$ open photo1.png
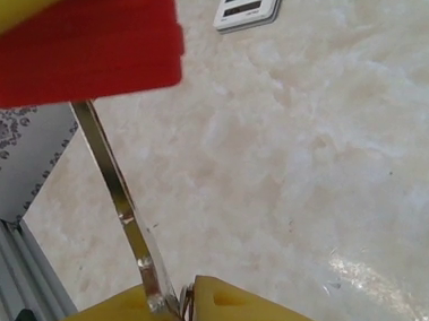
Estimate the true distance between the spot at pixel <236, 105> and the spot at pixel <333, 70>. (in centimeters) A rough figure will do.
10 cm
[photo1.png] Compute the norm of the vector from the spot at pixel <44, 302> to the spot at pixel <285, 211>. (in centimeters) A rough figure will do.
33 cm
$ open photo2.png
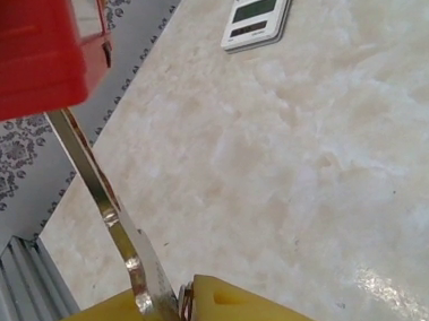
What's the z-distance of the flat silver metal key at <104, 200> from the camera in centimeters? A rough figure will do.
7 cm
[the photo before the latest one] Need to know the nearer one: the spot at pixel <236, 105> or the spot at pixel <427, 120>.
The spot at pixel <427, 120>
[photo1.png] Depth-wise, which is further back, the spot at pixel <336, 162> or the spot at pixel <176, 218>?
The spot at pixel <176, 218>
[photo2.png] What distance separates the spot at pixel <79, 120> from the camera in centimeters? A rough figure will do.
70 cm
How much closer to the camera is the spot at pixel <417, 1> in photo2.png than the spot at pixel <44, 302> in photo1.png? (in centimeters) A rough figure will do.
15 cm
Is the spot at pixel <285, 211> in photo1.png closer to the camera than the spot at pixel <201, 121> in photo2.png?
Yes
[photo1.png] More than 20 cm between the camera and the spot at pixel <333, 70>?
Yes
